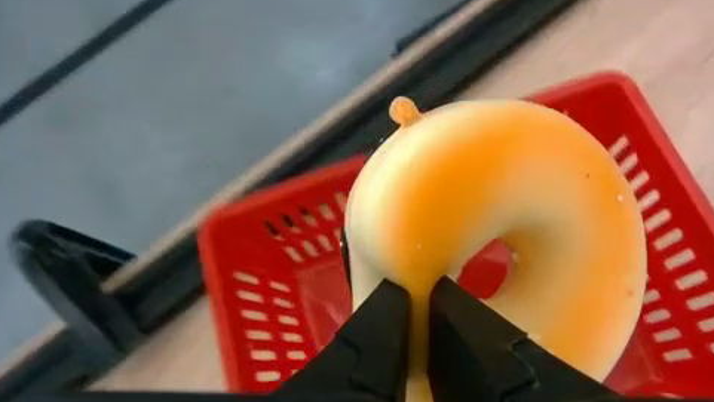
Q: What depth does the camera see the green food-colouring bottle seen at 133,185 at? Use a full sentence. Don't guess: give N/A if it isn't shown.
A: N/A
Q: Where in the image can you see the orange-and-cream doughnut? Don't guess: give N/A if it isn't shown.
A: 498,224
